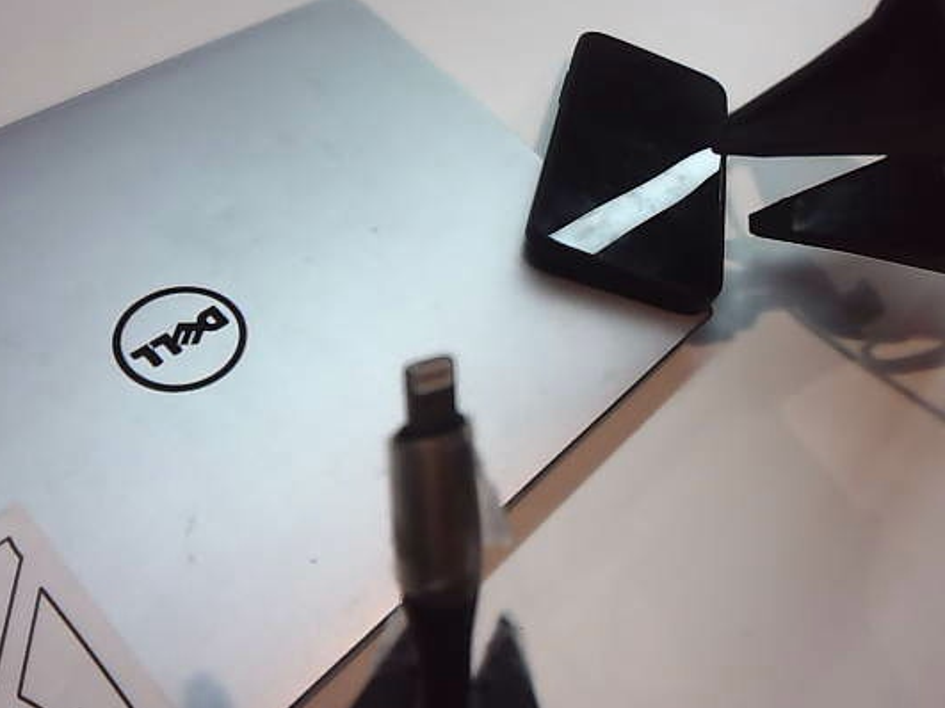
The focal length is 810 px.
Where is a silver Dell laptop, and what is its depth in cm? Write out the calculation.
Pixel: (209, 251)
Endpoints: (29, 515), (472, 100)
Apparent size = √((472 − 29)² + (515 − 100)²) = 607 px
True size ≈ 22.8 cm
Depth = focal length × true size / apparent size = 810 × 22.8 / 607 = 30.4 cm
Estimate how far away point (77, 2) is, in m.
0.364
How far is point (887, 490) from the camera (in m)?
0.312
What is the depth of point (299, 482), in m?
0.249
